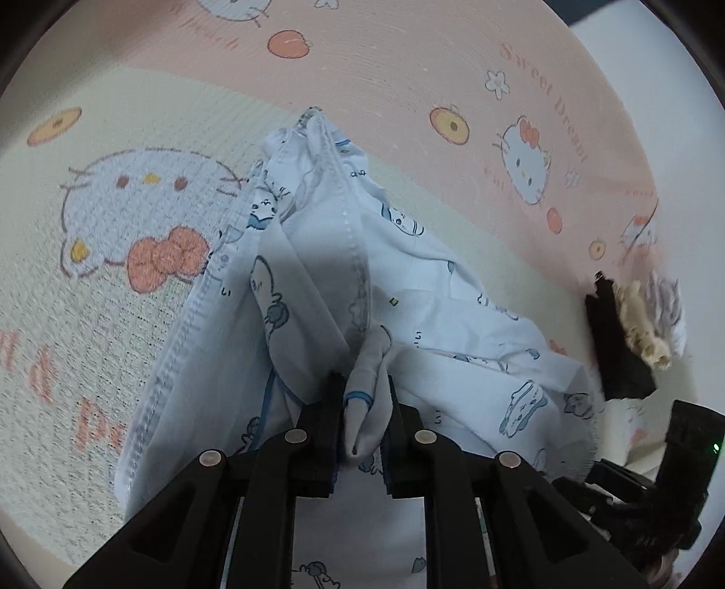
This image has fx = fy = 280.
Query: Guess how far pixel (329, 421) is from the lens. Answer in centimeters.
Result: Around 8.7 cm
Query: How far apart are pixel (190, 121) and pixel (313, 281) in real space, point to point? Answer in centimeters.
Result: Around 18.1 cm
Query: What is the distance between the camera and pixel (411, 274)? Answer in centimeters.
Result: Around 18.9 cm
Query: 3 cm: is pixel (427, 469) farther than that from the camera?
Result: Yes
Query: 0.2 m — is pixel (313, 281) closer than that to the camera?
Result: Yes
